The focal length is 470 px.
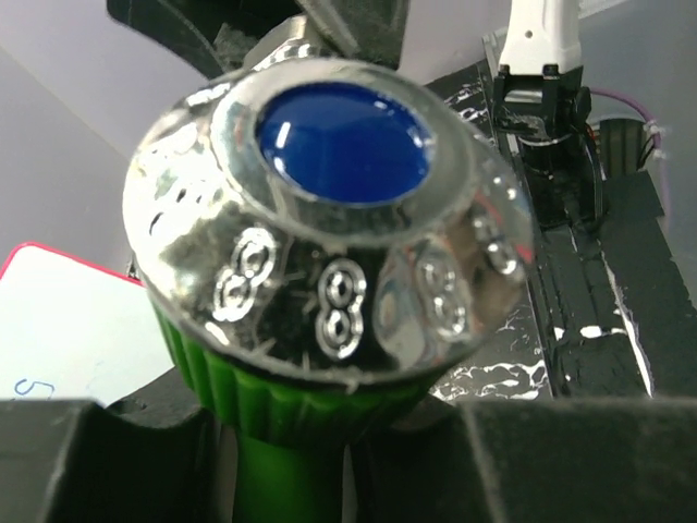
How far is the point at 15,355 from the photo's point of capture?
56.9 centimetres

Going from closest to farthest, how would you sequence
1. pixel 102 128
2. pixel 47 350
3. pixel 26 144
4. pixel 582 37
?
pixel 47 350, pixel 582 37, pixel 26 144, pixel 102 128

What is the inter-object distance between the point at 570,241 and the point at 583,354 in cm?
13.2

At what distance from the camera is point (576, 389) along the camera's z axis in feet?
1.530

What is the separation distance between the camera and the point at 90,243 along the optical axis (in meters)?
0.859

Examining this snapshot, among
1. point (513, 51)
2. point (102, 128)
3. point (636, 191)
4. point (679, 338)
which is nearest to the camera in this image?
point (679, 338)

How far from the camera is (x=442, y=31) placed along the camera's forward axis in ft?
2.506

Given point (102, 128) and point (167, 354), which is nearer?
point (167, 354)

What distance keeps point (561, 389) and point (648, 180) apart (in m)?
0.252

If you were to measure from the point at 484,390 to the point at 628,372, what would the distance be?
0.421 feet

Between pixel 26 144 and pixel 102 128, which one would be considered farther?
pixel 102 128

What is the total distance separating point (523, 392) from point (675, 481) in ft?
1.594

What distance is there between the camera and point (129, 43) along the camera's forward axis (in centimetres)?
76.2

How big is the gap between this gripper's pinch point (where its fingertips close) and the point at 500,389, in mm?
400

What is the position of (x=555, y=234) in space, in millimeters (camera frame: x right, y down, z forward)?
(232, -30, 559)

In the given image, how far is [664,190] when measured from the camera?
1.746 feet

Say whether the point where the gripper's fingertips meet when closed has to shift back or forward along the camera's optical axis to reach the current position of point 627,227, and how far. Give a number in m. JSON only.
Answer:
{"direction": "forward", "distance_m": 0.378}

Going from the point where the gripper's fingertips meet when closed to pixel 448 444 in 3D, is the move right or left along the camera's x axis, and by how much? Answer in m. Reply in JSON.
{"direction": "right", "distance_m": 0.028}

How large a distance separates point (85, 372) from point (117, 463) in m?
0.657

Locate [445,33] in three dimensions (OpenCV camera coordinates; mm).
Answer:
(152, -362, 766)

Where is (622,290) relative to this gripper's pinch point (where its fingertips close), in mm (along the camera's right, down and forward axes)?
(288, 10, 345)

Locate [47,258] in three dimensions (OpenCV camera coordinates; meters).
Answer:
(-0.424, -0.004, 0.617)

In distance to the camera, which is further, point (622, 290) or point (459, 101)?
point (459, 101)

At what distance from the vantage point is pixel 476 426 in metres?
0.035

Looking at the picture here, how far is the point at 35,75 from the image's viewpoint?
812mm

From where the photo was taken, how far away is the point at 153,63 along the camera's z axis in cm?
79.5

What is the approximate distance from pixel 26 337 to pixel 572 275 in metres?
0.673
